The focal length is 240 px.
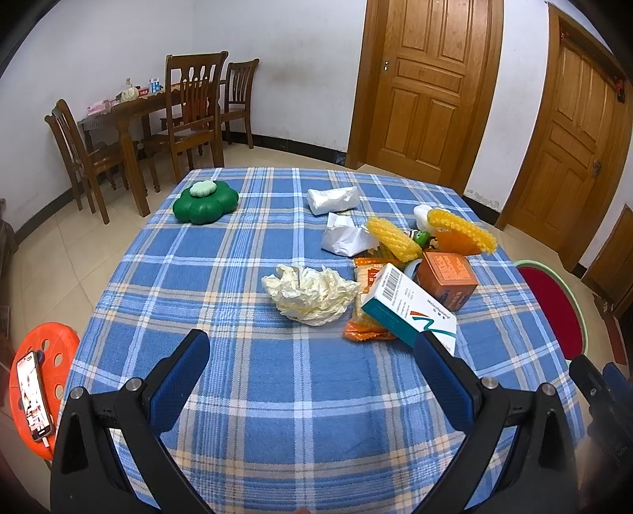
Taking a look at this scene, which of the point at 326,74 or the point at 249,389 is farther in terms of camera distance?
the point at 326,74

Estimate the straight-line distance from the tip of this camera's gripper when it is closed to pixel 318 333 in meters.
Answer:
0.075

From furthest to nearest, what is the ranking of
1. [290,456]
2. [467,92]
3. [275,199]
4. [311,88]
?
[311,88] > [467,92] > [275,199] > [290,456]

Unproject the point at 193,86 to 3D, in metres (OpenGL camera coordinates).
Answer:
(-0.662, 0.965, -0.957)

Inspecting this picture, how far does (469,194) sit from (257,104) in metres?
2.007

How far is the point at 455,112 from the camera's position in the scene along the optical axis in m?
1.365

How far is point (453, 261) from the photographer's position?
21.4cm

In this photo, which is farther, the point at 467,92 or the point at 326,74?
the point at 326,74

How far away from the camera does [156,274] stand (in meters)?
0.231

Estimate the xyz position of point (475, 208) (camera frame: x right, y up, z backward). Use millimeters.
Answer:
(1245, 407, -1542)

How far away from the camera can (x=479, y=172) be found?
1383 mm

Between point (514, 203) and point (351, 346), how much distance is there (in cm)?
195.5

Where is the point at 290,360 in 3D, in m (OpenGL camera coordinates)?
(-0.018, -0.078, -0.181)

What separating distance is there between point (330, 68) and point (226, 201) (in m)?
1.830

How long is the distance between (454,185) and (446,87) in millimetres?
789

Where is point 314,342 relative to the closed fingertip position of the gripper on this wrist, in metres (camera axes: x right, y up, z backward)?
(0.001, -0.032, -0.063)

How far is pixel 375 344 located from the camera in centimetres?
19.6

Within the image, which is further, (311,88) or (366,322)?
(311,88)

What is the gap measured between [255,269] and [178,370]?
180 millimetres

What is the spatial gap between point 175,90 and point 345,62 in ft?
4.024

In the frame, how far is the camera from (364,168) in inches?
76.95

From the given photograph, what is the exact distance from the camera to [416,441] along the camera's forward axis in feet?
0.433

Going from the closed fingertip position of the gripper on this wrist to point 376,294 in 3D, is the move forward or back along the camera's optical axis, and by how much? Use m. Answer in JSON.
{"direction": "forward", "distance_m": 0.042}

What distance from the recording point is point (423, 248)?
28.4 centimetres

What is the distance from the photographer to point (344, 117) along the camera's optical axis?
1677 mm

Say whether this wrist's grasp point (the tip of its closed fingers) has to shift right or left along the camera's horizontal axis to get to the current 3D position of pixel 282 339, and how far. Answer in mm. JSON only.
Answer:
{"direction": "left", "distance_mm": 26}

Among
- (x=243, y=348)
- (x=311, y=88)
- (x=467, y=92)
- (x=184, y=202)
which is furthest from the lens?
(x=311, y=88)
